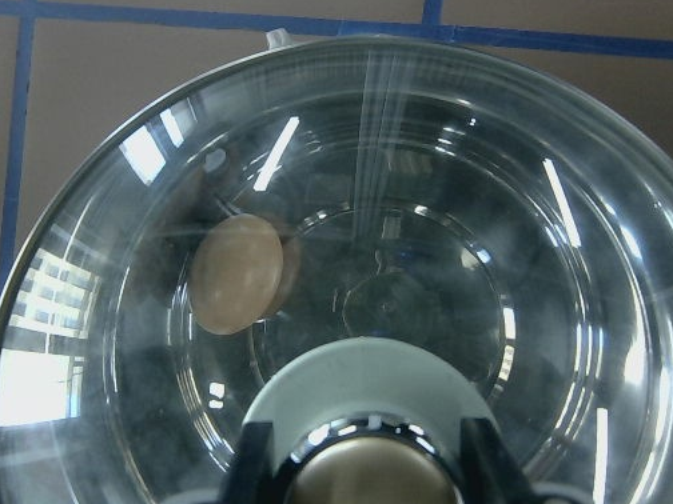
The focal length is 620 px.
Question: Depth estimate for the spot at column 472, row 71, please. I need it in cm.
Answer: 20.2

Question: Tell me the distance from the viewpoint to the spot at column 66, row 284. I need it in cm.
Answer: 21.4

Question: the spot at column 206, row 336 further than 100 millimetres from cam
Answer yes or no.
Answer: Yes.

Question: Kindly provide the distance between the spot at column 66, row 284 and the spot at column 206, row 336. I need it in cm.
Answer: 7.0

